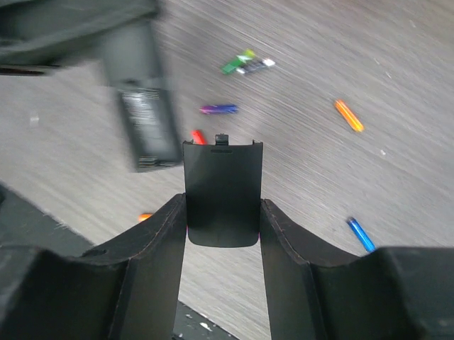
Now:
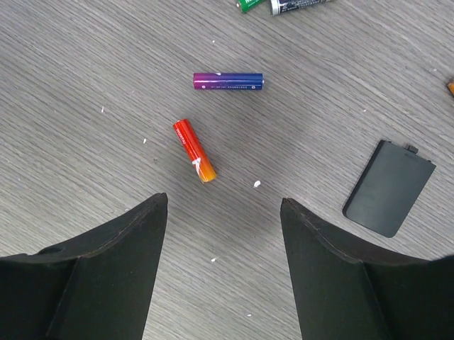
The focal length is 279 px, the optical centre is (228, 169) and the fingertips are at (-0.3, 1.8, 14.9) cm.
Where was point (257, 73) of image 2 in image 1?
[233, 104]
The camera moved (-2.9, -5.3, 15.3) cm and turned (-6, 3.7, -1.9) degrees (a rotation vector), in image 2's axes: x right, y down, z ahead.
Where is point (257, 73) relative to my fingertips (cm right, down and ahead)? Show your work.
Match in image 1: (233, 104)
Lens distortion: small
Without the rotation = (233, 104) rotated by (6, -3.7, 1.9) degrees = (218, 72)
Disparity in x = 218 − 257 = -39 px
Pixels from centre = 218 − 228 = -10 px
Depth = (focal length × move right − pixels from centre × move ahead) / disparity = (279 × (-2.9) − (-10) × 15.3) / (-39) = (-809.1 − (-153)) / (-39) = -656.1 / (-39) = 16.8 cm
Right of the camera = (x − centre x) × depth / focal length = (257 − 228) × 16.8 / 279 = 1.7 cm
Down from the camera = (y − centre y) × depth / focal length = (73 − 169) × 16.8 / 279 = -5.8 cm
Offset = (right, down, depth) − fingertips = (1.7, -5.8, 16.8) − (-0.3, 1.8, 14.9) = (2.0, -7.6, 1.9) cm
Between the fingers? no
